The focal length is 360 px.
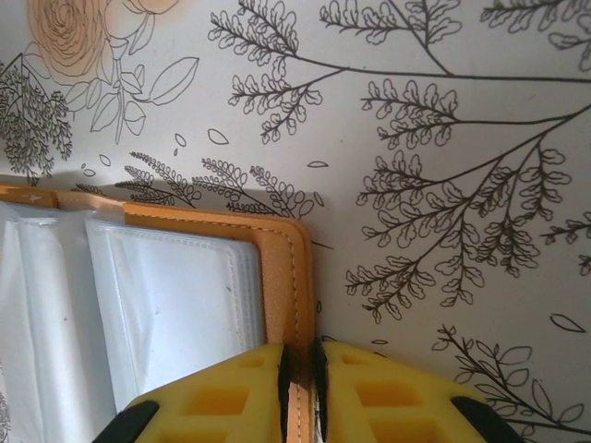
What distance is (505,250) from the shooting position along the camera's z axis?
69mm

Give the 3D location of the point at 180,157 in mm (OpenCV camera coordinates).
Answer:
(-33, -18, 102)

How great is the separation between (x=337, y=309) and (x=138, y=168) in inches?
2.88

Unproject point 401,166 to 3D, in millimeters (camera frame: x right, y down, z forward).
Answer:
(21, -11, 75)

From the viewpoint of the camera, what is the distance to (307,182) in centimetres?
8.5

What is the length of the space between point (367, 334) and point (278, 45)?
71 mm

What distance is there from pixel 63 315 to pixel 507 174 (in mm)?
137

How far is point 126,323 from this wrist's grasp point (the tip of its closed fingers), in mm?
59

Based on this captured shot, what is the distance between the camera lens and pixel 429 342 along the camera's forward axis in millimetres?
80

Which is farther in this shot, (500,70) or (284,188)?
(284,188)

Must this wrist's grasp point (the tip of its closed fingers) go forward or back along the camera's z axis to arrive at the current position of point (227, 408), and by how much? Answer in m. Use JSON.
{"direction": "back", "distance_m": 0.022}

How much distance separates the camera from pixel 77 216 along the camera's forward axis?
117 mm

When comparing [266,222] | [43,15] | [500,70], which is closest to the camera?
[500,70]

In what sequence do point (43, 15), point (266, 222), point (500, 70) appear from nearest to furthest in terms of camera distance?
point (500, 70) < point (266, 222) < point (43, 15)

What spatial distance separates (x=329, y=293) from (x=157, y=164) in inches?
2.47

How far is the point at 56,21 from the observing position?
4.46 inches

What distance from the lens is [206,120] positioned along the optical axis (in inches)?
3.74

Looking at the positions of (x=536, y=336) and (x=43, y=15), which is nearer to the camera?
(x=536, y=336)

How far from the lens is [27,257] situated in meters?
0.121

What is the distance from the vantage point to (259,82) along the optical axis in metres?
0.085

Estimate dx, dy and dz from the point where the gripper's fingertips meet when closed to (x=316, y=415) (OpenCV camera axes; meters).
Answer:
(0.004, 0.016, 0.001)

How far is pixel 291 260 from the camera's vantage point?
3.37 inches

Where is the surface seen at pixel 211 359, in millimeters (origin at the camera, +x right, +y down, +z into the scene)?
(-24, 38, 99)

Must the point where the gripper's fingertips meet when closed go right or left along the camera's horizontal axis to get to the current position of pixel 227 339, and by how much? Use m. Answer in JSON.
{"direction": "left", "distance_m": 0.020}

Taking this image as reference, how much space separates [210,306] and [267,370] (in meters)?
0.027

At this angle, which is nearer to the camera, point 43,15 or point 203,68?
point 203,68
